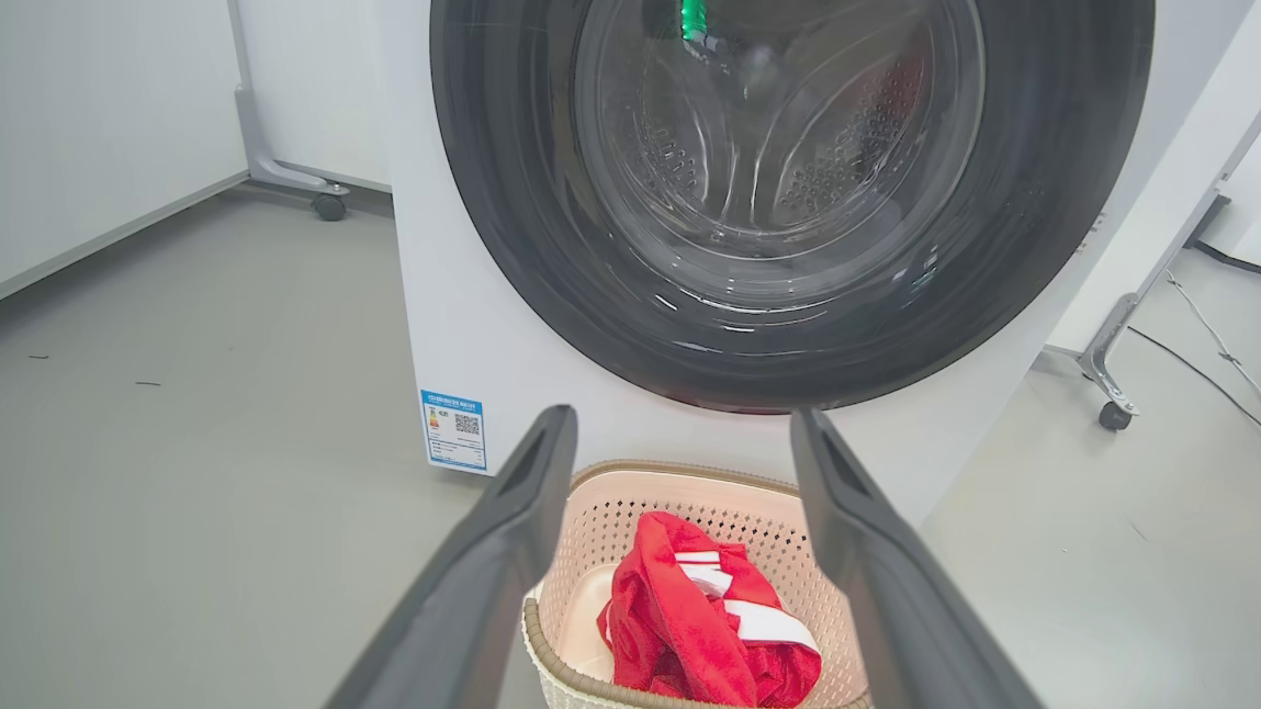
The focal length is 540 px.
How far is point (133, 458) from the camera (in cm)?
57.7
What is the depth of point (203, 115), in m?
0.913
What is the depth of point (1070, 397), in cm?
116.8
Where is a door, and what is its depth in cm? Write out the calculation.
Position in the image: (506, 169)
Edge pixels: (457, 182), (1114, 182)
Apparent size = 1114 - 457 = 657 px
Real size ≈ 47.4 cm
Depth = focal length · real size / apparent size = 540 · 47.4 / 657 = 39.0 cm
